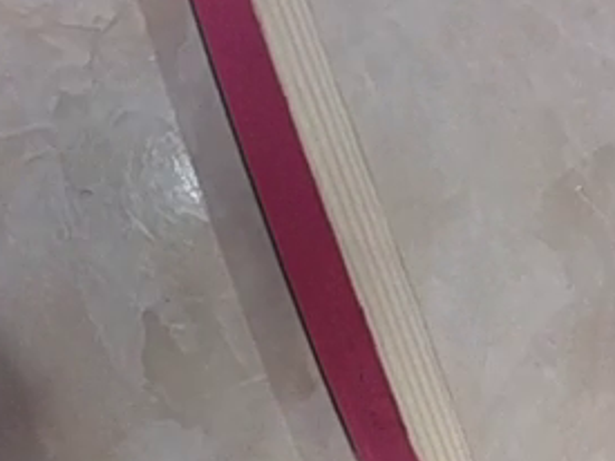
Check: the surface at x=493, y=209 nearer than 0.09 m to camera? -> no
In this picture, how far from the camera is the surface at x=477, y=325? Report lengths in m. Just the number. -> 0.192
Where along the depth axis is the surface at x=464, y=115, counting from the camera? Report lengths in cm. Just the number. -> 20.5
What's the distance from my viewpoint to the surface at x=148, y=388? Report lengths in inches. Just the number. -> 5.5
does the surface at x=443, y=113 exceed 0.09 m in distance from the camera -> yes
